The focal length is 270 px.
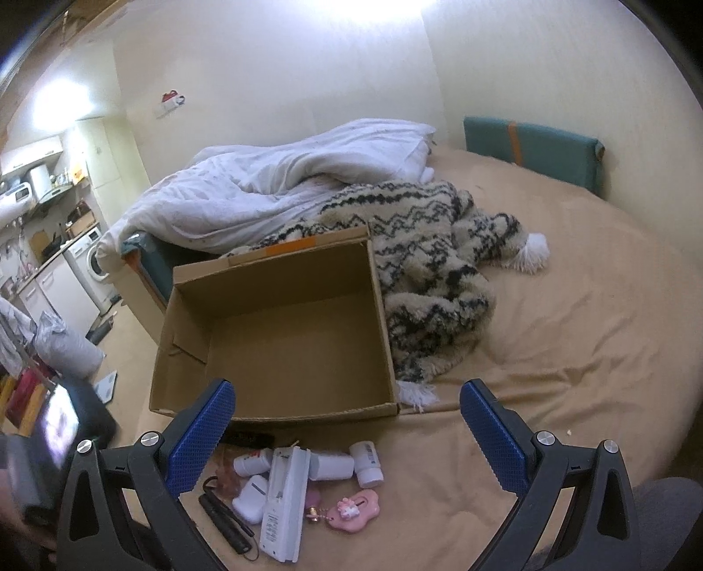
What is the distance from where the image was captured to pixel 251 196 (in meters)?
0.704

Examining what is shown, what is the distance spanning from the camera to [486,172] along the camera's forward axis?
36.93 inches

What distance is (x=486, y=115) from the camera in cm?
111.0

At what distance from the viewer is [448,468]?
223 millimetres

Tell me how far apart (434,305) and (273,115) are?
1.691 meters

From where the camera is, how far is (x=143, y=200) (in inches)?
28.75

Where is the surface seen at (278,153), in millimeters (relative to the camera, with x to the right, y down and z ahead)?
(-348, -746, 1146)

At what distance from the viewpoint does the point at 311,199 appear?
2.363 feet

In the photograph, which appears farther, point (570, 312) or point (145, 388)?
point (145, 388)

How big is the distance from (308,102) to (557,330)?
5.813ft

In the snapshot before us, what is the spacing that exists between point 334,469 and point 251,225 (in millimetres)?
606

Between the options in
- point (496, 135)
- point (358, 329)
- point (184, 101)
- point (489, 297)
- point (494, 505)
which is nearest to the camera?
point (494, 505)

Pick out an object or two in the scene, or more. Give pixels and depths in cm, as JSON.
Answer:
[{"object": "tan bedsheet", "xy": [548, 351], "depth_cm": 28.2}]

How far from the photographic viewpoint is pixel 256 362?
366mm

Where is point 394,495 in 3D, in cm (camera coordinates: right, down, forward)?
(4.4, 18.7, 21.6)

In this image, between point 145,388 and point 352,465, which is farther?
point 145,388

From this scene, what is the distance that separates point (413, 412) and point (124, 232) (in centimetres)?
80.9

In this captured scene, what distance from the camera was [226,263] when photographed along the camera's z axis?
49.8cm
